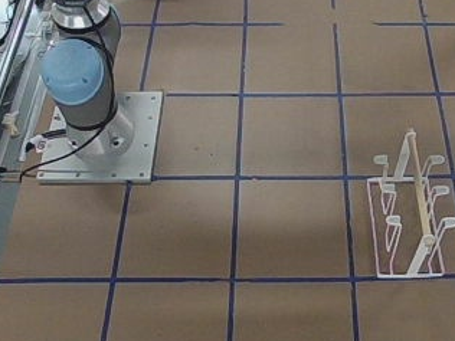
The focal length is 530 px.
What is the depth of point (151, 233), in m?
1.115
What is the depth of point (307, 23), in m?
1.423
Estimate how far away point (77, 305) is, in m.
1.036
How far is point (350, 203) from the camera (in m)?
1.147
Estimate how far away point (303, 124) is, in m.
1.255
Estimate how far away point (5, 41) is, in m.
2.301
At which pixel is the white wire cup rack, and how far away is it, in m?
(408, 230), 1.111 m
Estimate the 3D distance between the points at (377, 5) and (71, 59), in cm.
83.6
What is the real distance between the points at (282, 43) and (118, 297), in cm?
76.5
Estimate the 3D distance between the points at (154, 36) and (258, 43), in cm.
27.6
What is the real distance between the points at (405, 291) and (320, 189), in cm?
28.6
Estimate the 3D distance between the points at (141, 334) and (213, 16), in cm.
87.6
